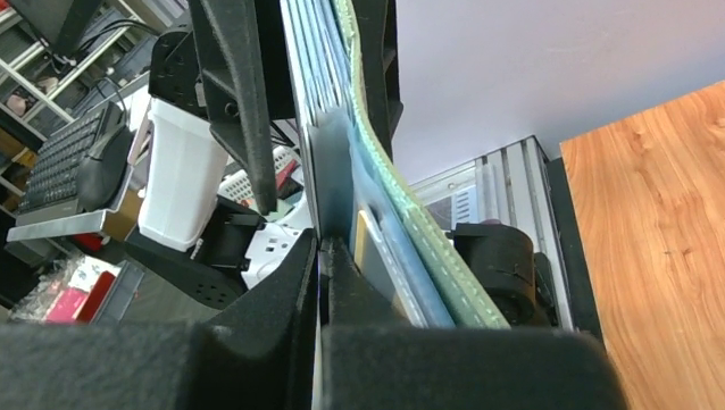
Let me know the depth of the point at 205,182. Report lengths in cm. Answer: The point at 205,182 sits about 37.9 centimeters away.
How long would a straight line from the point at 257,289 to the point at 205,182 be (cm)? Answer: ~30.0 centimeters
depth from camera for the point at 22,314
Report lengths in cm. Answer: The camera is 326.7 centimeters from the point at 22,314.
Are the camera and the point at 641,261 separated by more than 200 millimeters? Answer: yes
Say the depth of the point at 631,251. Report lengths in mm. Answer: It's roughly 497 millimeters from the lens.
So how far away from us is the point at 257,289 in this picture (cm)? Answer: Depth: 9.8 centimeters.
